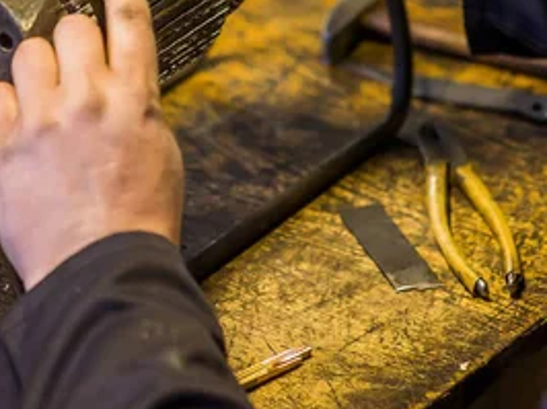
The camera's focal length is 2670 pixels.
Need depth of the pliers from the camera. Give it in m. A rough figure will do. 1.5
